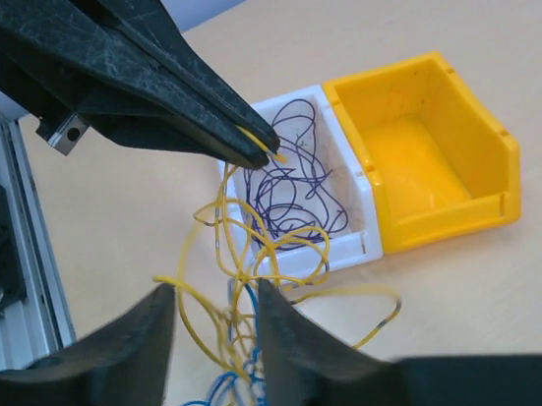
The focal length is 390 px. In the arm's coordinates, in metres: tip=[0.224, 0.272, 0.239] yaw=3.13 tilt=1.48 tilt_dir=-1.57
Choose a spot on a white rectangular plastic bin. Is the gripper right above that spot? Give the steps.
White rectangular plastic bin: at (339, 182)
Going straight down, the gripper lands at: (277, 405)
Error right in the image ≈ 0.080 m
Error up in the image ≈ 0.184 m
Image right, in the arm's axes = (cos(yaw), sin(yaw)) = (cos(3.13), sin(3.13)) = (-1.000, 0.012)
Image up, in the arm's axes = (-sin(yaw), cos(yaw)) = (-0.012, -1.000)
Move = error right · image right + error up · image up = 0.080 · (-1.000, 0.012) + 0.184 · (-0.012, -1.000) = (-0.082, -0.183) m
Target = tip + move = (0.224, 0.272) + (-0.082, -0.183) = (0.142, 0.089) m
Distance to move = √((-0.082)² + (-0.183)²) = 0.201 m
Lined up (within 0.02 m)? 0.201 ≥ 0.02, so no
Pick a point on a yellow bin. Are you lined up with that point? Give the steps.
Yellow bin: at (440, 162)
Going straight down, the gripper lands at: (277, 405)
Error right in the image ≈ 0.190 m
Error up in the image ≈ 0.223 m
Image right, in the arm's axes = (cos(yaw), sin(yaw)) = (cos(3.13), sin(3.13)) = (-1.000, 0.012)
Image up, in the arm's axes = (-sin(yaw), cos(yaw)) = (-0.012, -1.000)
Move = error right · image right + error up · image up = 0.190 · (-1.000, 0.012) + 0.223 · (-0.012, -1.000) = (-0.193, -0.221) m
Target = tip + move = (0.224, 0.272) + (-0.193, -0.221) = (0.031, 0.051) m
Distance to move = √((-0.193)² + (-0.221)²) = 0.293 m
Lined up (within 0.02 m)? 0.293 ≥ 0.02, so no
